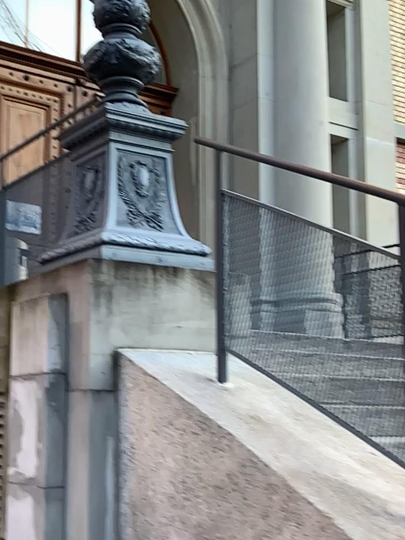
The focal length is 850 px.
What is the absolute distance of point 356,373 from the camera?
2.88m

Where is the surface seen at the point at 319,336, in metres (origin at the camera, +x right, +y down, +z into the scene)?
(0.41, 0.23, 3.04)

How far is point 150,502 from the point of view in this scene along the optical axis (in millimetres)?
3247

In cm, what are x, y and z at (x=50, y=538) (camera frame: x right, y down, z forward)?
(-62, 109, 344)

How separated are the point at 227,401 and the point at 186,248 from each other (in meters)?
0.87

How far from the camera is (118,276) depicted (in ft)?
12.1

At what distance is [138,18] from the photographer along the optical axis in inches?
168

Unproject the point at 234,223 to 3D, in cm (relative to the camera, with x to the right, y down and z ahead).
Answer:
(13, -18, 346)

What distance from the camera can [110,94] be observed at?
13.3 ft

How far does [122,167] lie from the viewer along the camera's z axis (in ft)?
13.1

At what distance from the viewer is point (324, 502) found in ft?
8.50

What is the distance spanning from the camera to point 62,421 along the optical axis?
3512 millimetres

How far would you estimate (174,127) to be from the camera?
13.6 ft
